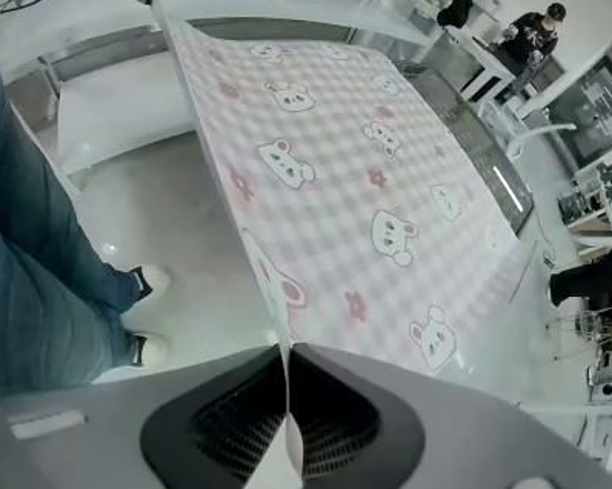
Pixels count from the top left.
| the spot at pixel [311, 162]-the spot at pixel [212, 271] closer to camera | spot at pixel [311, 162] |
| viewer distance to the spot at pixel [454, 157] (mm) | 463 |
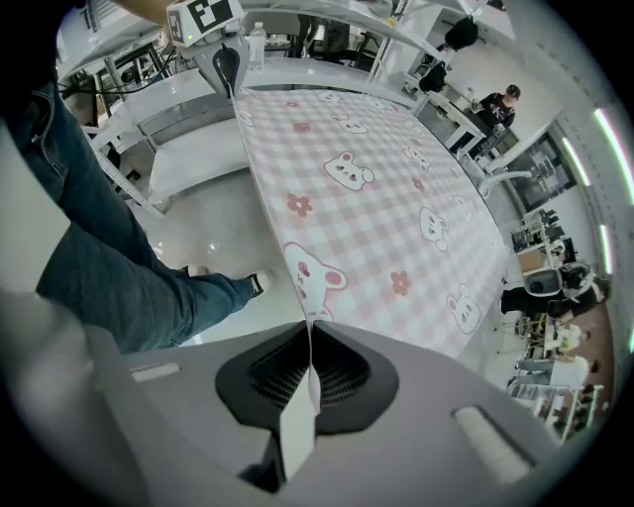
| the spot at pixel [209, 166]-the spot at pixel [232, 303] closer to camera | spot at pixel [232, 303] |
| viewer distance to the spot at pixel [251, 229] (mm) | 847 |
